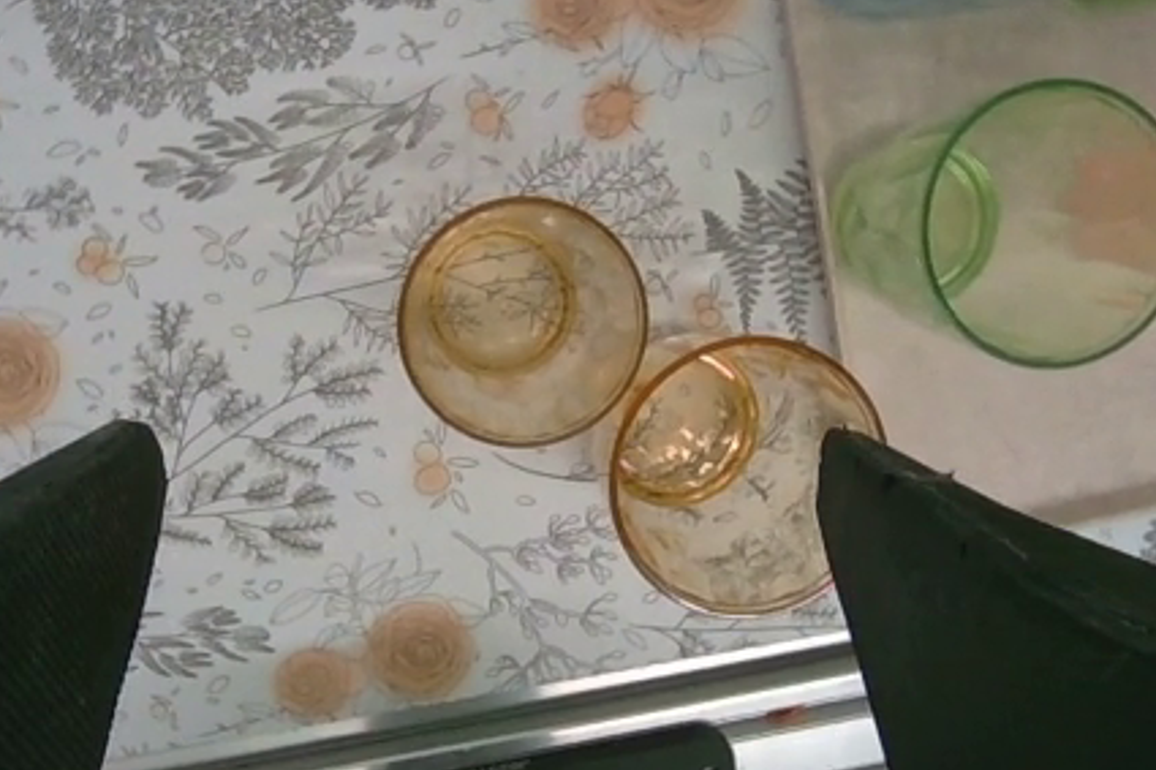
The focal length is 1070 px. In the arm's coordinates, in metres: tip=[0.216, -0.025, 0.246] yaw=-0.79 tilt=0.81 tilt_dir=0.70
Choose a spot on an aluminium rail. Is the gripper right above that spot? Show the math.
Aluminium rail: pixel (507, 711)
Spot straight below the gripper: (435, 326)
Error right in the image ~ 0.028 m
Error up in the image ~ -0.147 m
Image right, in the arm's axes = (cos(yaw), sin(yaw)) = (cos(-0.79), sin(-0.79)) = (0.704, -0.710)
Image up, in the arm's axes = (-sin(yaw), cos(yaw)) = (0.710, 0.704)
Move = error right * image right + error up * image up = 0.028 * (0.704, -0.710) + (-0.147) * (0.710, 0.704) = (-0.085, -0.123) m
New position = tip + move = (0.216, -0.025) + (-0.085, -0.123) = (0.131, -0.148) m
Distance to move = sqrt((-0.085)**2 + (-0.123)**2) = 0.150 m
Lined up (within 0.02 m)? 0.150 >= 0.02, so no
